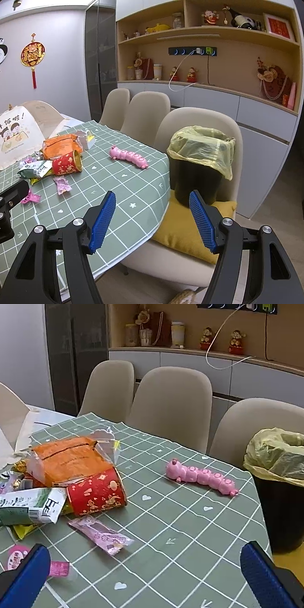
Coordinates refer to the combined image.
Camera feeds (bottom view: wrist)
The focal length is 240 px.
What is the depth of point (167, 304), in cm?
125.3
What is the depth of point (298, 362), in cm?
95.3
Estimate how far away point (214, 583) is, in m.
0.273
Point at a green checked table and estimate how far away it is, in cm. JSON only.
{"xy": [146, 602], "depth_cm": 25.4}
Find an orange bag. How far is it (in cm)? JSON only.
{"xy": [68, 461], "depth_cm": 40.2}
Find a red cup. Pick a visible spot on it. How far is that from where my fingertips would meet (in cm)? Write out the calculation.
Where the fingertips would meet: pixel (143, 543), depth: about 13.1 cm
Red cup: pixel (97, 491), depth: about 35.3 cm
Forward = object depth - fingertip depth = 35.3 - 13.1 = 22.2 cm
Right of the fingertips: about -7.0 cm
Down from the fingertips: about -1.9 cm
Distance = sqrt(forward^2 + right^2 + down^2) = sqrt(22.2^2 + (-7.0)^2 + (-1.9)^2) = 23.4 cm
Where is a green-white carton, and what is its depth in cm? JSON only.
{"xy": [21, 509], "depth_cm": 31.4}
